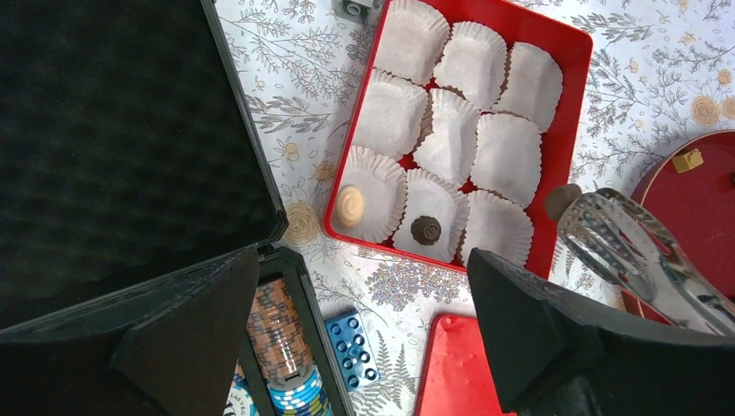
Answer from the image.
dark brown chocolate visible - true
pale tan chocolate (x, y) - (x=351, y=204)
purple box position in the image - no purple box in view
red box (x, y) - (x=572, y=53)
dist the spot at (x=606, y=308) to the spot at (x=196, y=375) - 10cm
